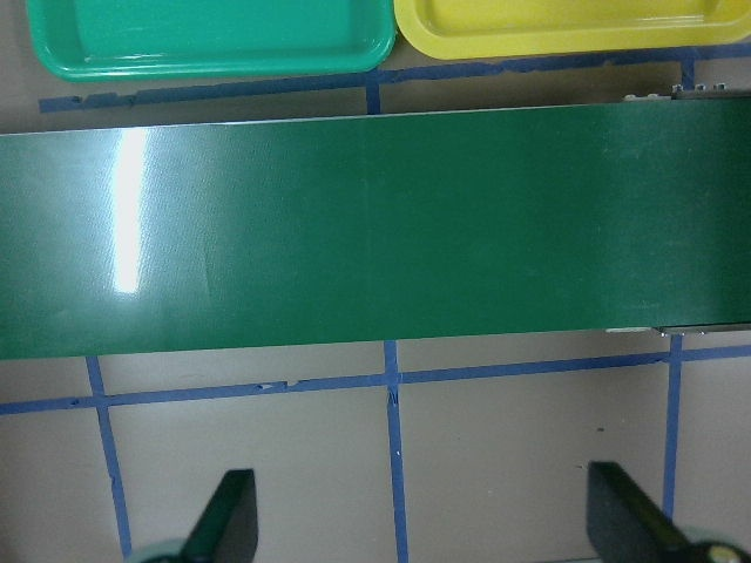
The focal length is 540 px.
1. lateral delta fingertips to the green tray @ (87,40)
22.4 centimeters to the left.
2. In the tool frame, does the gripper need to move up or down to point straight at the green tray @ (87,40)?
Up.
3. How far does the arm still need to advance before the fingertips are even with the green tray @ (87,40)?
25.3 centimeters.
